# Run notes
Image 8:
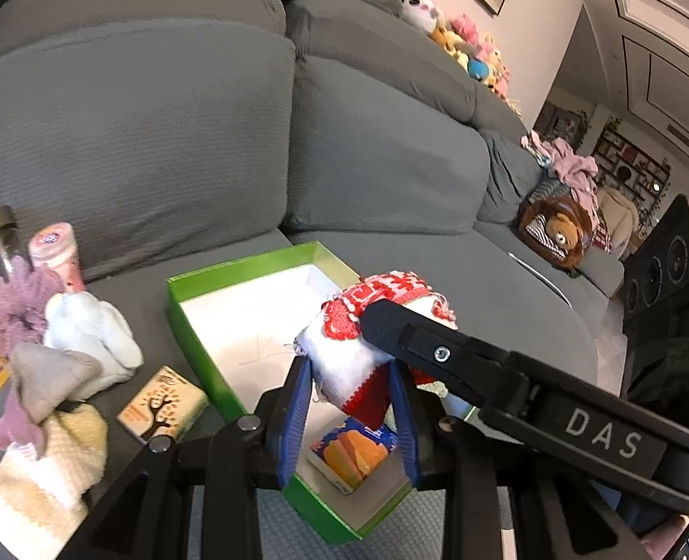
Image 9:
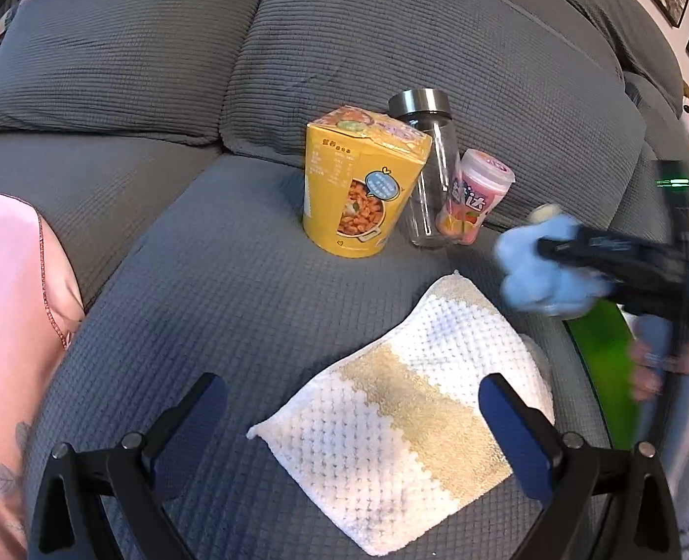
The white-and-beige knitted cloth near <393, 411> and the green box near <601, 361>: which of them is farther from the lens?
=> the green box
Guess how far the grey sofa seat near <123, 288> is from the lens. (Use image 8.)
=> roughly 31.8 centimetres
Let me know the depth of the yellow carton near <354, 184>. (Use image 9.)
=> roughly 22.9 centimetres
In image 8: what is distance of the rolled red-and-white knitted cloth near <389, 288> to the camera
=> roughly 12.7 centimetres
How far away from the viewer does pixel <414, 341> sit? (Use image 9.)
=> roughly 21.9 centimetres
